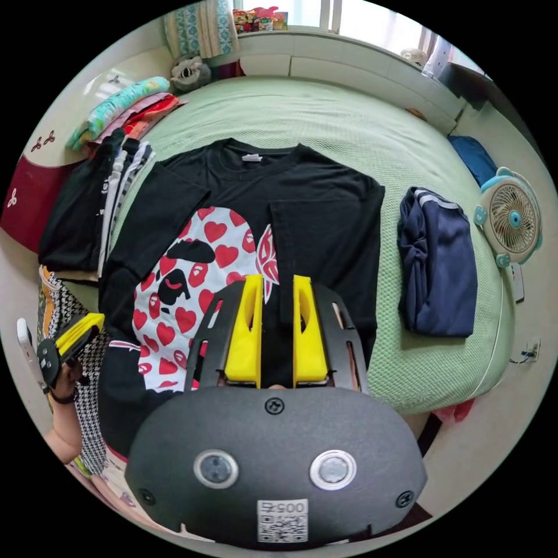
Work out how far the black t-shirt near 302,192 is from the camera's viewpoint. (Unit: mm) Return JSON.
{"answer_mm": 276}
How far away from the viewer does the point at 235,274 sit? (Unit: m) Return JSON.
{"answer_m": 0.245}
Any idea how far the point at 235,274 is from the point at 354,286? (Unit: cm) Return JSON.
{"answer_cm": 18.1}
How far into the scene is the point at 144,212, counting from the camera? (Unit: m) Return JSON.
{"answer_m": 0.269}
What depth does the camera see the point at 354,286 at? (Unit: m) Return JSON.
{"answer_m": 0.226}
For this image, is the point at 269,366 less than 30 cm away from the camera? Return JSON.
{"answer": true}
